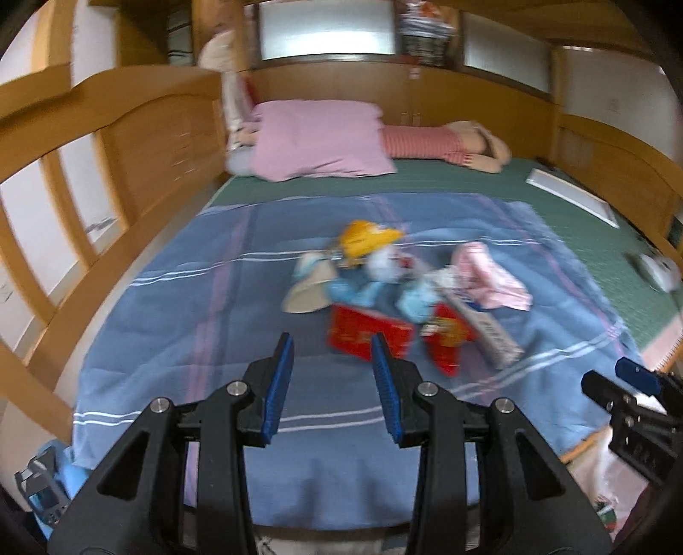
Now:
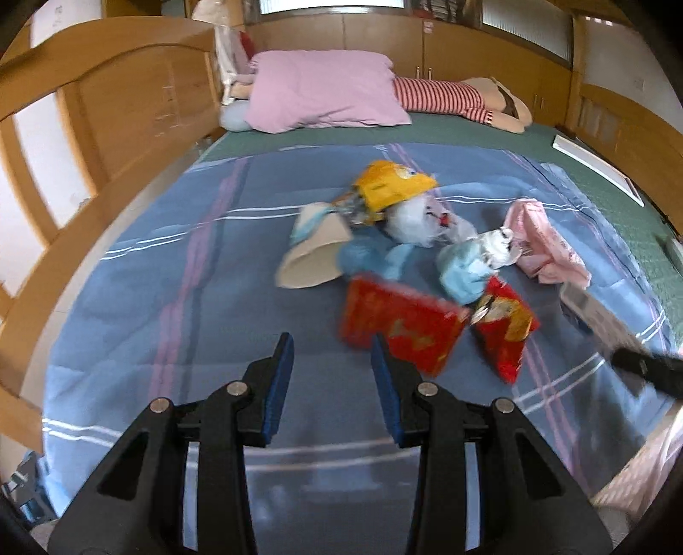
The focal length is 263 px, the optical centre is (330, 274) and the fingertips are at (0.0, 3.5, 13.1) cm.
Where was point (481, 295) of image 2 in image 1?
[430, 316]
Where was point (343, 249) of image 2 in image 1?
[332, 286]
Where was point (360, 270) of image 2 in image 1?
[343, 300]
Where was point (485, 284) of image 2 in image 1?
[434, 309]
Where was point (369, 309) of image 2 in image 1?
[349, 327]
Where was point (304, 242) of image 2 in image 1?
[304, 280]
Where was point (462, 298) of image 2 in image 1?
[415, 319]
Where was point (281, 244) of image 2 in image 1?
[285, 281]
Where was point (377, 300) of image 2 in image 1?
[354, 321]
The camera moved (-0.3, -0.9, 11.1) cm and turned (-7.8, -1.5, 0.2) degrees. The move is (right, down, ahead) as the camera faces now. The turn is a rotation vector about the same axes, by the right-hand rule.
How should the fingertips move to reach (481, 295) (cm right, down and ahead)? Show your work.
Same point in image 1: (430, 316)
Lens distortion: too large to triangulate
Depth by eye ≈ 22.2 cm
Right of the camera ≈ 14.5 cm
Down from the camera ≈ 2.0 cm
Offset = (right, down, depth) - fingertips = (14.5, 2.0, 22.2) - (0.0, 3.5, 13.1) = (14.5, -1.5, 9.1) cm
Would the fingertips close on that exact spot? no
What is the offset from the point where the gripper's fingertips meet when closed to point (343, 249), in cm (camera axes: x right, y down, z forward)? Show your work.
Same point in image 1: (332, 286)
Lens distortion: small
Without the rotation = (332, 286) rotated by (7.8, 1.5, -0.2) degrees = (339, 250)
Parallax in x = 339 - 343 = -4 px, too small to triangulate
Depth by eye ≈ 20.9 cm
Right of the camera = (x - centre x) · depth / focal length = (343 - 330) · 20.9 / 263 = 1.0 cm
Down from the camera = (y - centre y) · depth / focal length = (249 - 274) · 20.9 / 263 = -2.0 cm
Offset = (right, down, depth) - fingertips = (1.0, -2.0, 20.9) - (0.0, 3.5, 13.1) = (1.0, -5.5, 7.8) cm
Would the fingertips close on that exact spot? no
